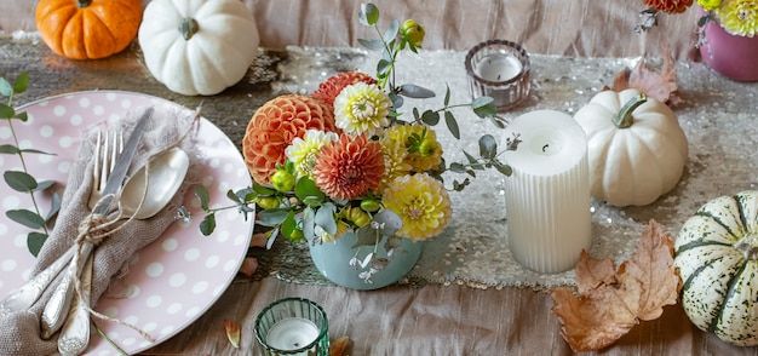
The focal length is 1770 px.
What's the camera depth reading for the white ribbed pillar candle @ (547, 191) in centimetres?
about 154 cm
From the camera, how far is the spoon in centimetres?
about 162 cm
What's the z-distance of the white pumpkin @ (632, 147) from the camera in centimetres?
about 160 cm
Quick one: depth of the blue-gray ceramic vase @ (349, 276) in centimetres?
about 159 cm
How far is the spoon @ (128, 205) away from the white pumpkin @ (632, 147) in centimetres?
about 46 cm
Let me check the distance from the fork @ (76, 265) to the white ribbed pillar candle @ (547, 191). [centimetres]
about 42 cm
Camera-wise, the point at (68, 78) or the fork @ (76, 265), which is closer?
the fork @ (76, 265)
